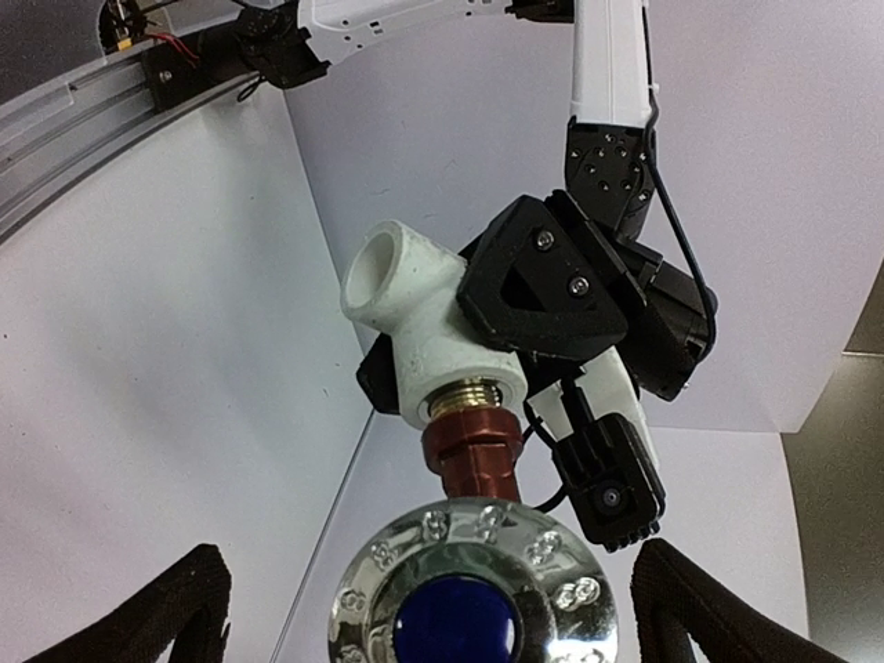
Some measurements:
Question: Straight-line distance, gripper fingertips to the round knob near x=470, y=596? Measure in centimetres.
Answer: Looks like 2.0 cm.

